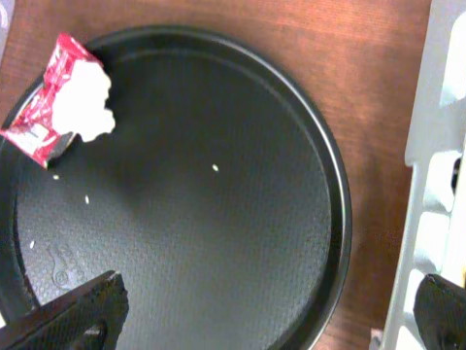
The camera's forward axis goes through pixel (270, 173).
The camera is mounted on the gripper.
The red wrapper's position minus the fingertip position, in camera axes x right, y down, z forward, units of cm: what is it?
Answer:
(-23.5, -7.6, 21.1)
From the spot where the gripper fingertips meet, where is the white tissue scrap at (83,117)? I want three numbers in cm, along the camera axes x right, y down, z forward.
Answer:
(-17.4, -8.8, 19.4)
